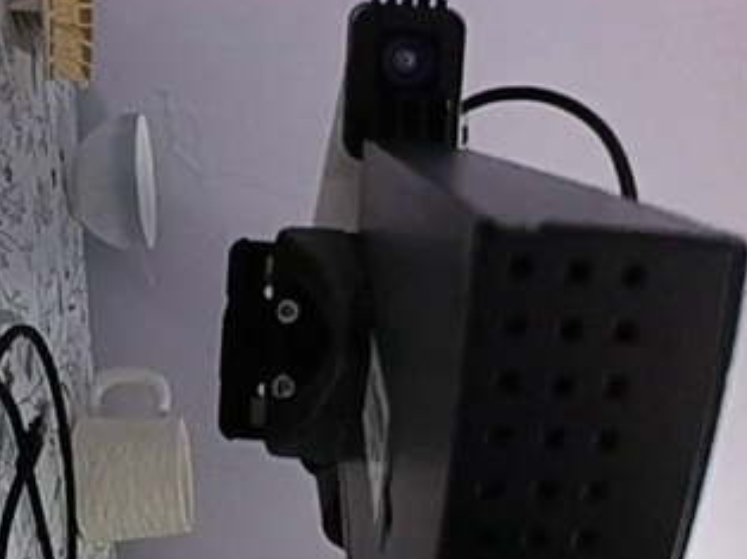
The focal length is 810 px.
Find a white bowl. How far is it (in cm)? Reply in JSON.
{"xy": [115, 160], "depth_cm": 63.5}
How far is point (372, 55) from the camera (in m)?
0.234
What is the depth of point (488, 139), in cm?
80.0
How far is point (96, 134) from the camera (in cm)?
64.6
